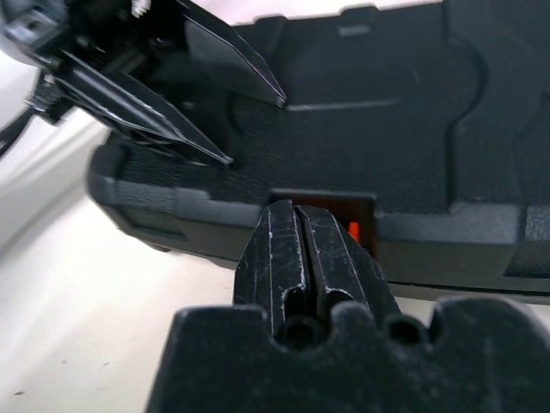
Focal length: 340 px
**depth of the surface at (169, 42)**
15.8cm

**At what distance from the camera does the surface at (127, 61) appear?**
14.9cm

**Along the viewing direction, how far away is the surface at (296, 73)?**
15.6cm

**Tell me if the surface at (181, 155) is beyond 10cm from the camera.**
Yes

